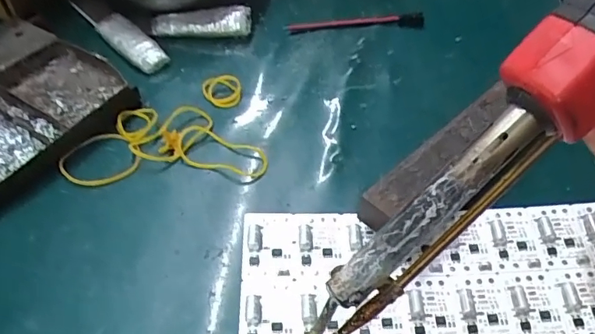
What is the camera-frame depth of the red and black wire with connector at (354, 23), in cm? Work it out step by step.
Opposite edges: (287, 26), (424, 21)
Physical size across the view ≈ 10.0 cm
Apparent size = √((424 − 287)² + (26 − 21)²) = 137 px
Focal length ≈ 490 px
Depth = focal length × physical size ÷ apparent size = 490 × 10.0 ÷ 137 = 35.8 cm
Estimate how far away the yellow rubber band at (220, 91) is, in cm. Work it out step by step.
Opposite edges: (202, 91), (242, 91)
Physical size across the view ≈ 2.6 cm
Apparent size = 242 − 202 = 40 px
Depth = focal length × physical size ÷ apparent size = 490 × 2.6 ÷ 40 = 31.9 cm
